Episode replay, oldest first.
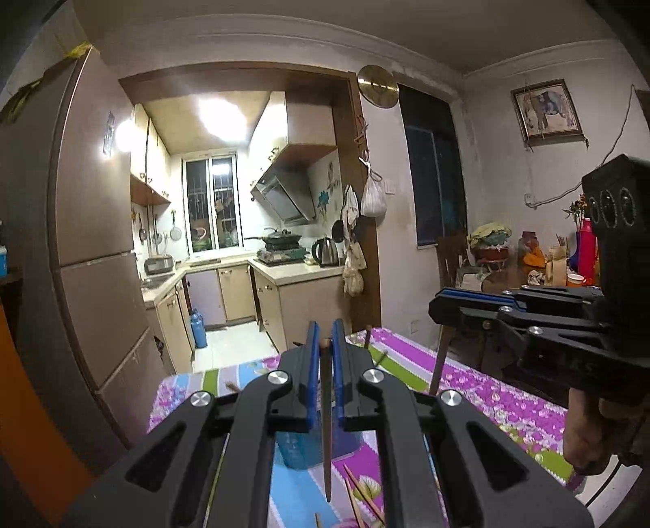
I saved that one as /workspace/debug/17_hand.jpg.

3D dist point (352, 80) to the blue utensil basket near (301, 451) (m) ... 1.82
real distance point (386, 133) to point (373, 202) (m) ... 0.54
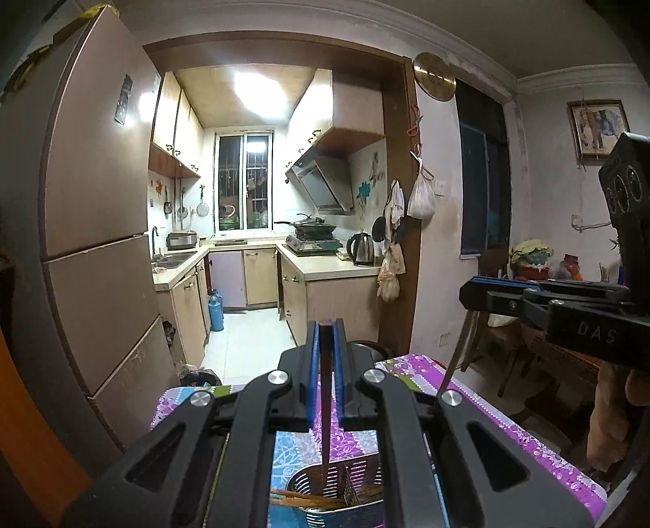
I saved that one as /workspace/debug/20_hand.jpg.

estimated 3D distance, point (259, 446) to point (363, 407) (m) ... 0.03
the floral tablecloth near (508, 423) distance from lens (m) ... 0.36
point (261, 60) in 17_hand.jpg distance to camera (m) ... 1.04
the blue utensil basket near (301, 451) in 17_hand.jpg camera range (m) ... 0.31
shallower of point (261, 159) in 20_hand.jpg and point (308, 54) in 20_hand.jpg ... point (308, 54) in 20_hand.jpg
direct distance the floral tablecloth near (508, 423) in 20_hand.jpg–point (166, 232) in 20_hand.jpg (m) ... 3.12
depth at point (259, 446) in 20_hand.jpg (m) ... 0.05
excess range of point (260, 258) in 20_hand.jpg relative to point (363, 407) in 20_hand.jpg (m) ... 2.66
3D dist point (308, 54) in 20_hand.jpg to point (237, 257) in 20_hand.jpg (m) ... 2.17
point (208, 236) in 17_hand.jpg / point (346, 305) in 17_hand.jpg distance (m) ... 2.32
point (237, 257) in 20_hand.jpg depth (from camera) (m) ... 2.67
